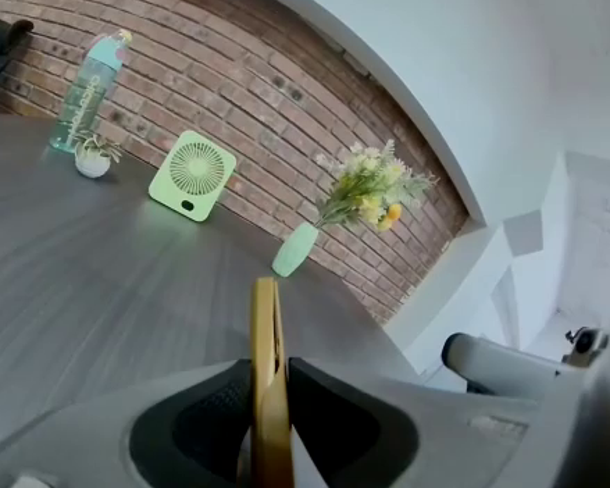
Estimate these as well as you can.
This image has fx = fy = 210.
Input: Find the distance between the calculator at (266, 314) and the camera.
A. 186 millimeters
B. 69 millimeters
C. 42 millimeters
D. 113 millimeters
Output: D. 113 millimeters
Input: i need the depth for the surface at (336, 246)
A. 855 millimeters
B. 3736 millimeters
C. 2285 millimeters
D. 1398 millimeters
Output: A. 855 millimeters
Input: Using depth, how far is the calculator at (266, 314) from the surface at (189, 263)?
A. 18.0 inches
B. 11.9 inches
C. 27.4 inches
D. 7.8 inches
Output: D. 7.8 inches
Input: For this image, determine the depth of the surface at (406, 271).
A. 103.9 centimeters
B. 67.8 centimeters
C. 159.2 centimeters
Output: A. 103.9 centimeters
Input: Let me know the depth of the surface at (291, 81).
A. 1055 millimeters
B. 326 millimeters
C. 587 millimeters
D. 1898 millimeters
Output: C. 587 millimeters
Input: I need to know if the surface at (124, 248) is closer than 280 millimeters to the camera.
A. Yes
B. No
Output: A. Yes
